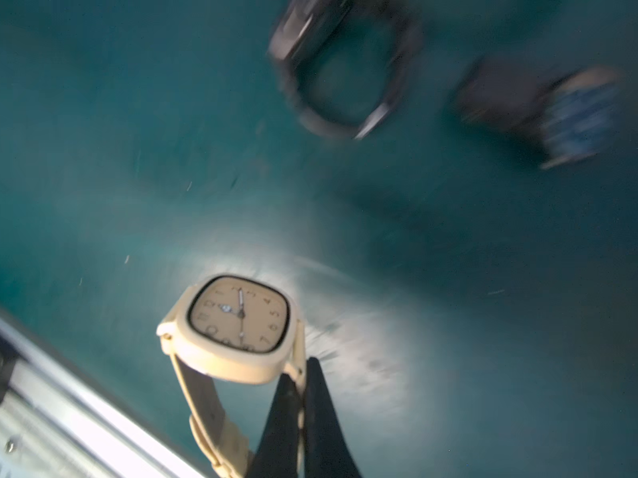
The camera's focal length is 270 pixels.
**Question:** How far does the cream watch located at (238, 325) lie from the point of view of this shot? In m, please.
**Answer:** 0.078

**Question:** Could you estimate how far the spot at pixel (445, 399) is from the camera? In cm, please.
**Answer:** 17.0

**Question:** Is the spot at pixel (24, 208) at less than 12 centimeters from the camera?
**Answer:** nope

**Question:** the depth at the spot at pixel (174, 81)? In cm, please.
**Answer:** 17.9

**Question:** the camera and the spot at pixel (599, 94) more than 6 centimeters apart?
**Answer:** yep

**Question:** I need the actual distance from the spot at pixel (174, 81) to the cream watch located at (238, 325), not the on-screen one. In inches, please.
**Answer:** 7.2

